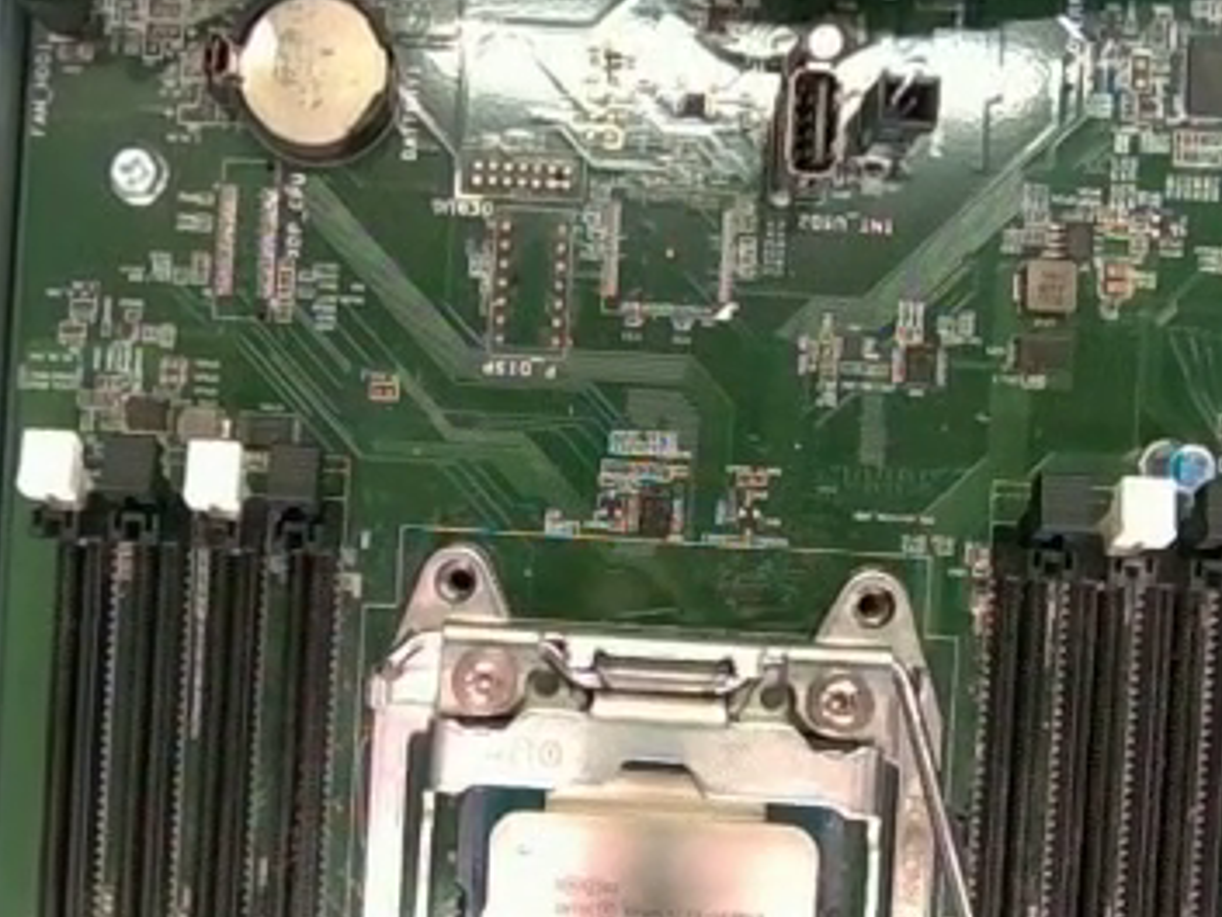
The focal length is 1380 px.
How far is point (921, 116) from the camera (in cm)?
17.8
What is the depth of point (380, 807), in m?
0.182
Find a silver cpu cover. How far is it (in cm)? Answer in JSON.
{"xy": [616, 821], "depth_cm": 17.7}
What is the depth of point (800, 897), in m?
0.177
